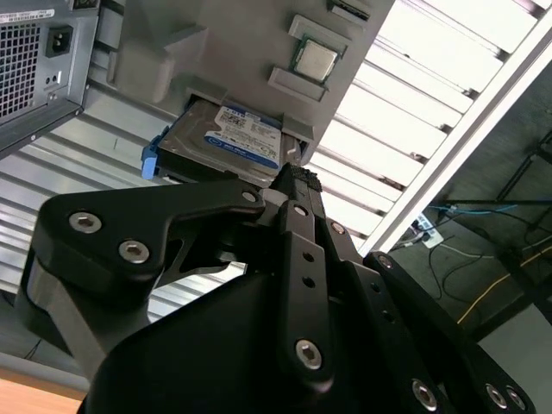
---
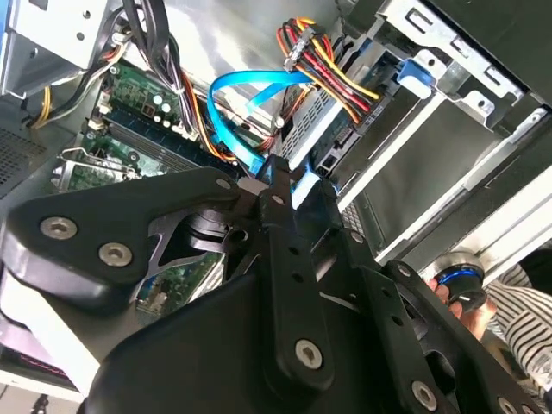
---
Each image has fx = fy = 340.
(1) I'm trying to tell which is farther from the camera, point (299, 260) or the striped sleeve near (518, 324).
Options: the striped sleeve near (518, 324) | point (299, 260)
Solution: the striped sleeve near (518, 324)
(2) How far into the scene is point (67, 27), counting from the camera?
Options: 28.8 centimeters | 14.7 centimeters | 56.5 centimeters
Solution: 14.7 centimeters
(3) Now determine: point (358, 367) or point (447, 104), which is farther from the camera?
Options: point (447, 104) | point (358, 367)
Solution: point (447, 104)
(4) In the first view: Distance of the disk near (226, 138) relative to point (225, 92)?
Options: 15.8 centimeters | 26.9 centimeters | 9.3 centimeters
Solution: 9.3 centimeters
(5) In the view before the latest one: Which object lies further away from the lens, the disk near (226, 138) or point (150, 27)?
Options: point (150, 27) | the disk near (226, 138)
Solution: point (150, 27)
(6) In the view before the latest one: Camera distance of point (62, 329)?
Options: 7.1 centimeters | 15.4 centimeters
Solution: 7.1 centimeters
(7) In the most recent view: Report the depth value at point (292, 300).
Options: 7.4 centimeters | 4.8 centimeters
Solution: 7.4 centimeters
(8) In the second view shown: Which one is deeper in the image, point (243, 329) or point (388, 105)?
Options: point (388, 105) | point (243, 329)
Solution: point (388, 105)
